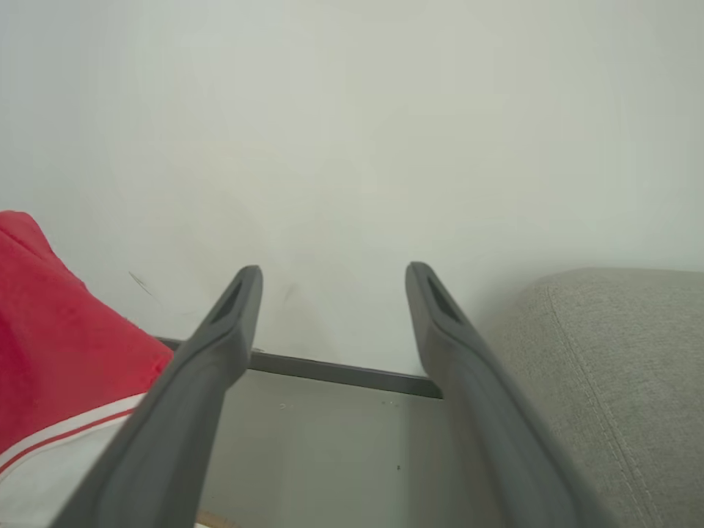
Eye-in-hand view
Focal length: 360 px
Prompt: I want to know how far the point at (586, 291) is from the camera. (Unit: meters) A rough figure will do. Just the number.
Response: 0.34

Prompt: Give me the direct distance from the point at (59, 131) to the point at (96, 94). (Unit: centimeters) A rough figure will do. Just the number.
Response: 9

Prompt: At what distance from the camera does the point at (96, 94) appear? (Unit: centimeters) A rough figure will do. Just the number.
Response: 39

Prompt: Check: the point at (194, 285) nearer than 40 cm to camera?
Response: No.

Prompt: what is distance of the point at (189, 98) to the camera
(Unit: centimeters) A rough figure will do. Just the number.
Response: 38

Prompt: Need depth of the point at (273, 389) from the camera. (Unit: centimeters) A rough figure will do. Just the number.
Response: 61

